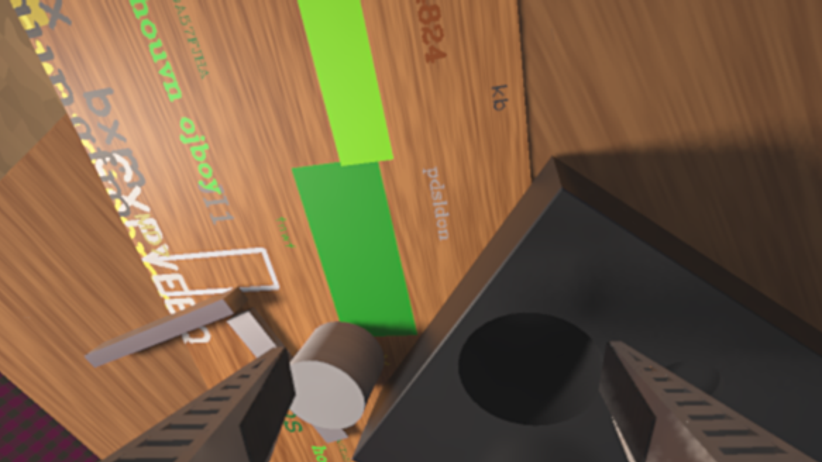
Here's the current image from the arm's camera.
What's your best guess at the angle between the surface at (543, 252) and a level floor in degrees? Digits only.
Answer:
0
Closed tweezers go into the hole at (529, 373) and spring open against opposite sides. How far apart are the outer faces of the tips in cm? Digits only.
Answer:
5.3
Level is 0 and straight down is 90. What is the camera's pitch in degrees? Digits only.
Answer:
63
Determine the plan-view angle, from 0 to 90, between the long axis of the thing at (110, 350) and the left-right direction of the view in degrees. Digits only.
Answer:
28
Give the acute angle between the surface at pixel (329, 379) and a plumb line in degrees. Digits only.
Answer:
90
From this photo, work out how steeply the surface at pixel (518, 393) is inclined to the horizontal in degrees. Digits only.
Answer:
90
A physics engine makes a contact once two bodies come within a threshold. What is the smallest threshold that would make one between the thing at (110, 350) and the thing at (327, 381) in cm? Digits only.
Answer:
3.7
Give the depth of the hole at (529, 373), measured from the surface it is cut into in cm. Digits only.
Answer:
4.0
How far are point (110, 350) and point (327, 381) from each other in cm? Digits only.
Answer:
14.2
